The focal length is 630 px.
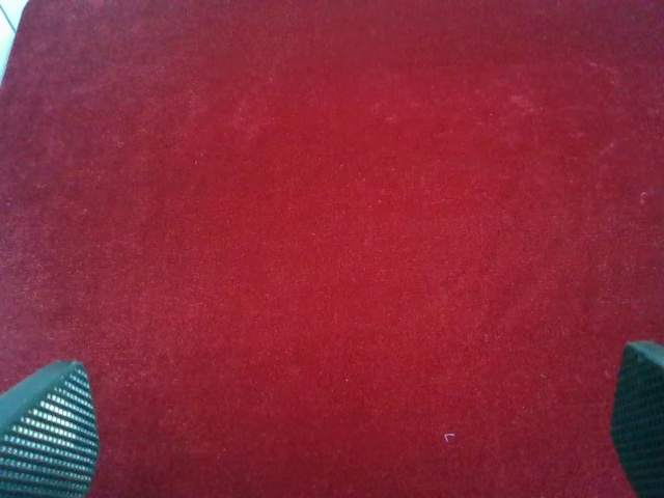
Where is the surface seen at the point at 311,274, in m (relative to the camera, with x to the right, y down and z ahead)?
(-0.015, 0.016, 0.418)

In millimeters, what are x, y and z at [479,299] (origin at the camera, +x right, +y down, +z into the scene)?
(91, 31, 399)

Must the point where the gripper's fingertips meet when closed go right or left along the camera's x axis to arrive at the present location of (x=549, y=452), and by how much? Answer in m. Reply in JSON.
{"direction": "right", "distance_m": 0.112}

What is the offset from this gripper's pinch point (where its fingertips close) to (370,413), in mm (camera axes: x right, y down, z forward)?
(17, 66, 245)

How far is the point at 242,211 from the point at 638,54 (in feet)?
1.11

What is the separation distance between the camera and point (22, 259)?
0.44 meters

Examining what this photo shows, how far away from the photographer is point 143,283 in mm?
423

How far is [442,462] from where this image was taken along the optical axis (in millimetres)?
347

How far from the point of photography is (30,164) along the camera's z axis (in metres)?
0.48

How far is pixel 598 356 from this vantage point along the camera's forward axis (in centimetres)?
37.5

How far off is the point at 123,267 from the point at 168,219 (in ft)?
0.15

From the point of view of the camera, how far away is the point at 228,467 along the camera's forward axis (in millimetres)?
354

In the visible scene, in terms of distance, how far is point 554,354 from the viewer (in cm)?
37.7

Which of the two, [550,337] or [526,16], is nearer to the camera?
[550,337]

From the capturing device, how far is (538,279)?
1.327 ft

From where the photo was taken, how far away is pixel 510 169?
454 mm

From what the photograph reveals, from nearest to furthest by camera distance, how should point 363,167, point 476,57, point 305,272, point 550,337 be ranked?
point 550,337, point 305,272, point 363,167, point 476,57

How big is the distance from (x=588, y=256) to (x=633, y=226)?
1.57 inches

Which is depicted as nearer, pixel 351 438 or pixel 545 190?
pixel 351 438

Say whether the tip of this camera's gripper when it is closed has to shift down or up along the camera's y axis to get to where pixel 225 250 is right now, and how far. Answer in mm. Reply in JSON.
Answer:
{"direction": "up", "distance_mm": 28}

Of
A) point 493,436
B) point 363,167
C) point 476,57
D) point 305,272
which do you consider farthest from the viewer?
point 476,57

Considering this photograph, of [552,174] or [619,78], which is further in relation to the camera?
[619,78]

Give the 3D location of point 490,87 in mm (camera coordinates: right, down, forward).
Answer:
(121, -128, 499)

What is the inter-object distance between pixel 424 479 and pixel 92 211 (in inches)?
11.52

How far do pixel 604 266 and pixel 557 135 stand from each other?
11.3cm

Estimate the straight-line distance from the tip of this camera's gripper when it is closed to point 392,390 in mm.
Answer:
258

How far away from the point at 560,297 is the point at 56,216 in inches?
13.75
